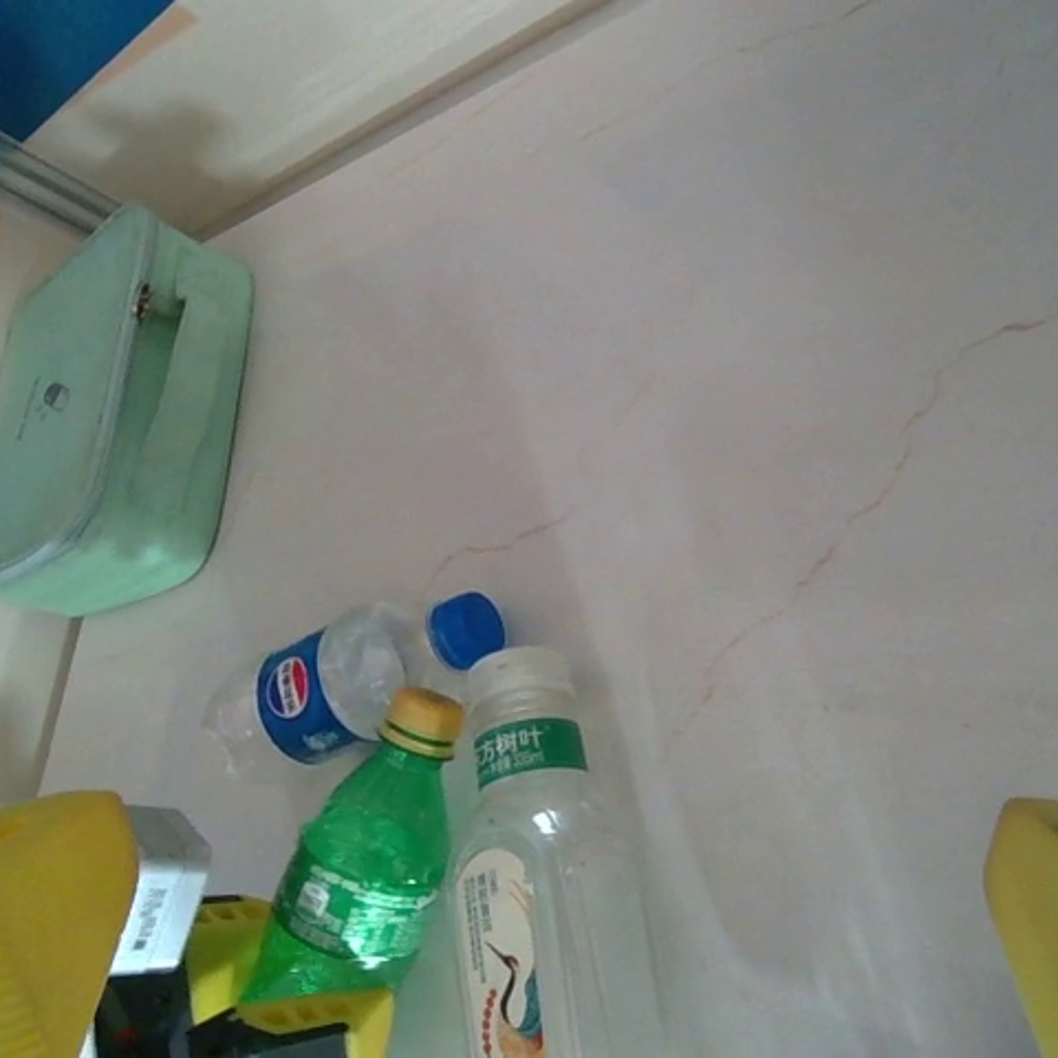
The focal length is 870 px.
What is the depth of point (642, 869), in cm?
31.0
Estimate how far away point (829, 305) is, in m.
0.326
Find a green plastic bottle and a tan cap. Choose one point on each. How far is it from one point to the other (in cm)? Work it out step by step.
Green plastic bottle: at (355, 902), depth ≈ 31.1 cm
Tan cap: at (424, 721), depth ≈ 32.7 cm
Offset across the image ≈ 6.6 cm
Depth offset = 32.7 - 31.1 = 1.6 cm
Total distance = sqrt(offset across the image^2 + depth offset^2) = sqrt(6.6^2 + 1.6^2) = 6.8 cm
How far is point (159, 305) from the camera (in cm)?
55.8
